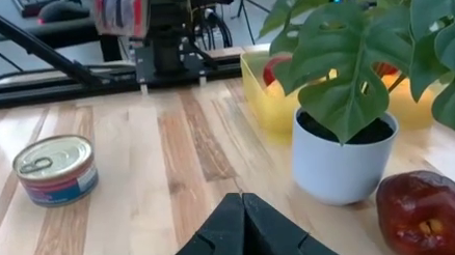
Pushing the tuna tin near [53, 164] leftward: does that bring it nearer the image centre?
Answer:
no
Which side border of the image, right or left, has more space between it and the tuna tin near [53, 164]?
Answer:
right
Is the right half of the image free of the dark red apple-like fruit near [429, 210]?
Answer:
no
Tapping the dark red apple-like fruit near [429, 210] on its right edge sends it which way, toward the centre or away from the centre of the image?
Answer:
toward the centre
